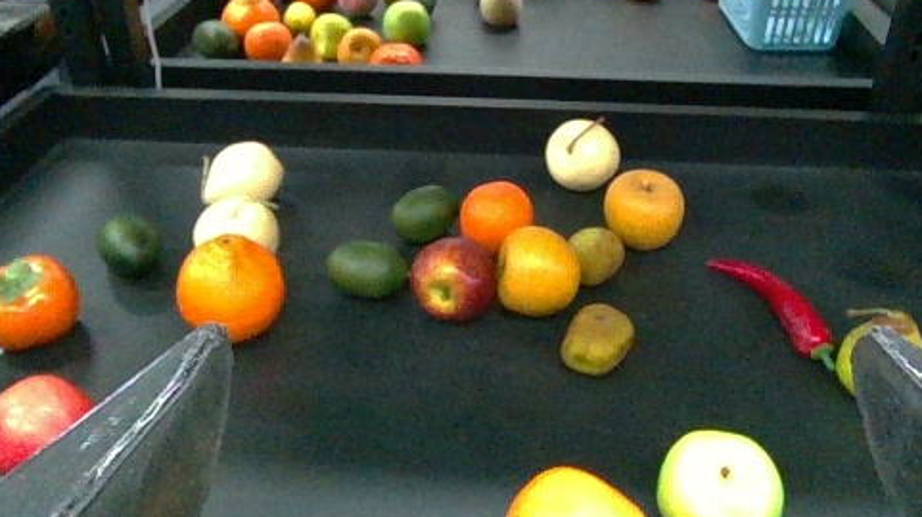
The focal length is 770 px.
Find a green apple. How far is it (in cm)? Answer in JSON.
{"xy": [721, 493], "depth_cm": 50.3}
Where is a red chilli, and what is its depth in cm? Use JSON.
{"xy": [777, 305], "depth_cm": 73.6}
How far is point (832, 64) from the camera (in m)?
1.359
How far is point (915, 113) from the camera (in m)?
0.988
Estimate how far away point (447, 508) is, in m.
0.565
